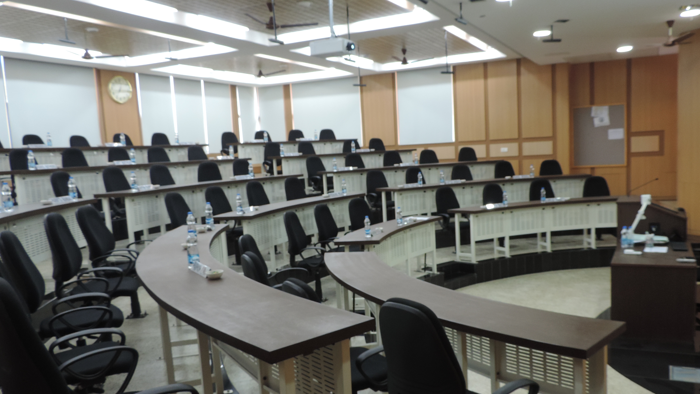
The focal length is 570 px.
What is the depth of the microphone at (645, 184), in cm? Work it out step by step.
Opposite edges: (628, 193), (658, 177)
True span across the line of sight ≈ 45.3 cm
Span in pixels = √((658 − 628)² + (193 − 177)²) = 34 px
Depth = focal length × true span ÷ span in pixels = 570 × 45.3 ÷ 34 = 759.4 cm
